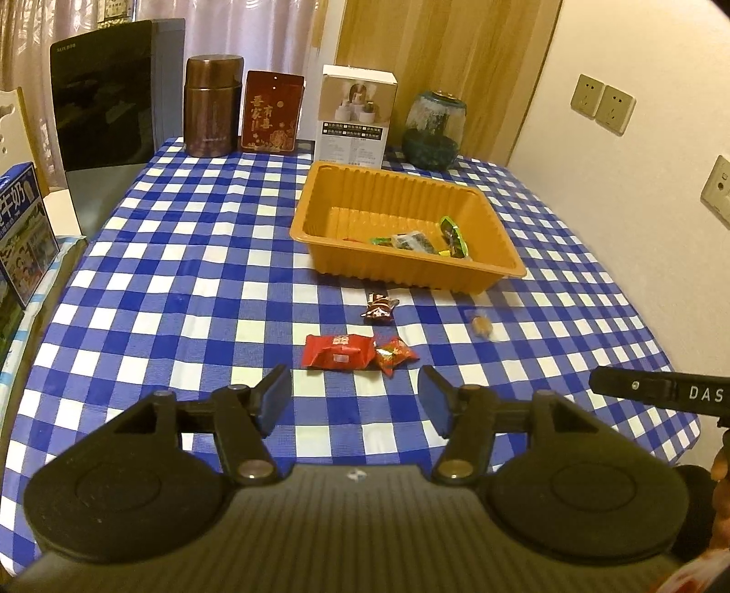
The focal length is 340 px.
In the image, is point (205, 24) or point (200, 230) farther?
point (205, 24)

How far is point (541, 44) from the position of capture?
586mm

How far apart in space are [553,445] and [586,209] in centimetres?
72.0

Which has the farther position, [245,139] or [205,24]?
[205,24]

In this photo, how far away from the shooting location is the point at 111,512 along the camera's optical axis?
1.51 inches

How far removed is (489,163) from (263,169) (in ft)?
1.95

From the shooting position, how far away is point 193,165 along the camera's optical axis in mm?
542

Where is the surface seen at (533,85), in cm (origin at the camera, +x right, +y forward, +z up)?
(45.5, 67.2, 52.3)

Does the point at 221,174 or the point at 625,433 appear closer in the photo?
the point at 625,433

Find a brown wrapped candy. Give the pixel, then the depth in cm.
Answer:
(380, 307), 36.3 cm

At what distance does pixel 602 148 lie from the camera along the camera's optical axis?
52.0 cm

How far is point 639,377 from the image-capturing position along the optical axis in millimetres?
147

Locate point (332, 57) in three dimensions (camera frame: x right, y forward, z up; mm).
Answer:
(-50, 603, 494)

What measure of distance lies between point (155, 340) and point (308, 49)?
1.41 m

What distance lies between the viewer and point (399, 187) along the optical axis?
50.3 cm

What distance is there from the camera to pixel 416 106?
622 mm

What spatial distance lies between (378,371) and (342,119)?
1.507ft

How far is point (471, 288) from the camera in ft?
1.34

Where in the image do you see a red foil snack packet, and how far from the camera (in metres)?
(339, 351), 0.291 metres

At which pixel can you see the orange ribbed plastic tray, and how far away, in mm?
[475,192], 501 mm
